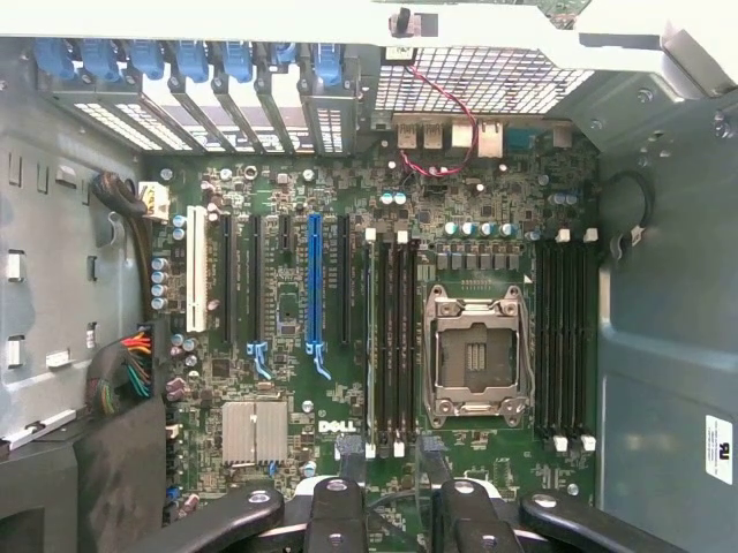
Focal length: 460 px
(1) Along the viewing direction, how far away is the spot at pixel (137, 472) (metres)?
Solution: I'd say 0.26 m.
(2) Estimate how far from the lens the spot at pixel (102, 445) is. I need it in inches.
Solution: 9 in from the camera.
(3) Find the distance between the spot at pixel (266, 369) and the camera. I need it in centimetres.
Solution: Somewhere near 32 cm.
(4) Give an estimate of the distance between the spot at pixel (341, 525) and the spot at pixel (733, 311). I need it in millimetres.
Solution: About 226 mm apart.
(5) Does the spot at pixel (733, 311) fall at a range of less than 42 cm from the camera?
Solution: yes
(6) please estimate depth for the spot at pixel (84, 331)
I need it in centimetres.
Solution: I'd say 25 cm.
